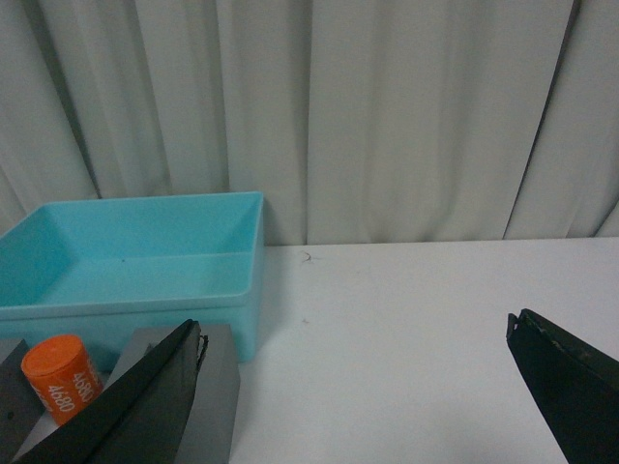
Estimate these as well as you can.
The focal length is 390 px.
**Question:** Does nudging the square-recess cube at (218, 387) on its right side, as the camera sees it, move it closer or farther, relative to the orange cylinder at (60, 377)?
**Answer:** Closer

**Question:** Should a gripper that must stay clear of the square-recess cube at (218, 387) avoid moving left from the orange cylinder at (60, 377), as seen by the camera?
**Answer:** No

